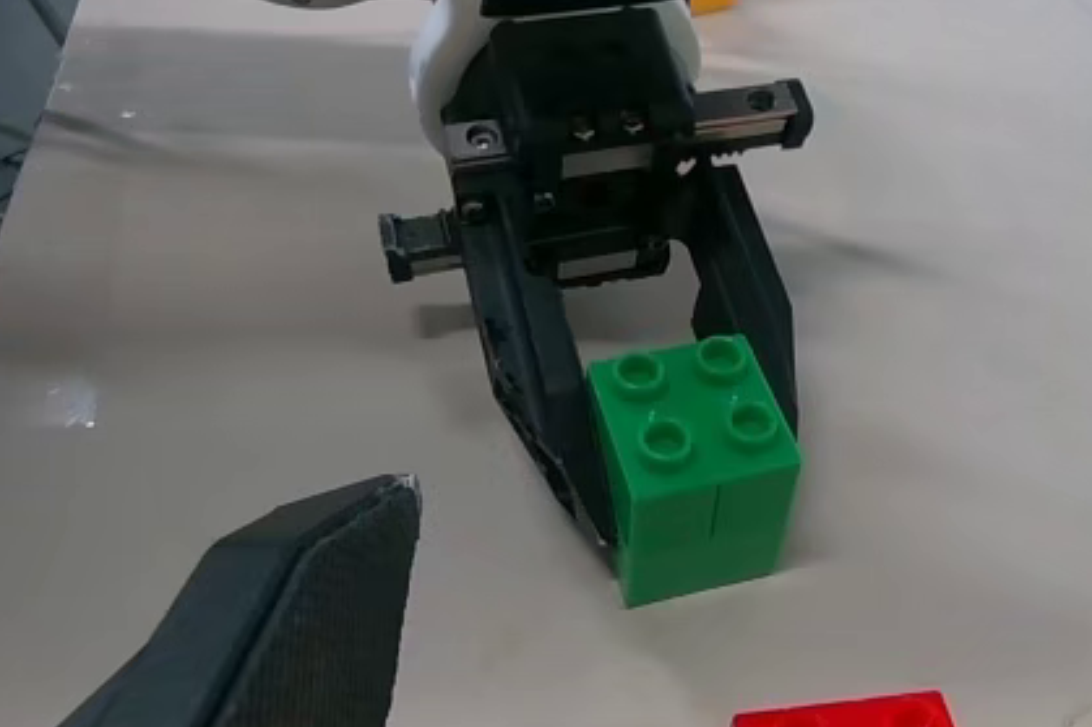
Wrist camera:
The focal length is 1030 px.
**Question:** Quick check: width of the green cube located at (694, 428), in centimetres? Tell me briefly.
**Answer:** The green cube located at (694, 428) is approximately 3.1cm in width.

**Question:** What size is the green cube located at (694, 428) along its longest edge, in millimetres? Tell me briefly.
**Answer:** The maximum extent of the green cube located at (694, 428) is roughly 45mm.

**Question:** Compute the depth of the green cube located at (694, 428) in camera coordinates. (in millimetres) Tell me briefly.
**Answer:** Along the camera's viewing axis, the green cube located at (694, 428) is 174mm out.

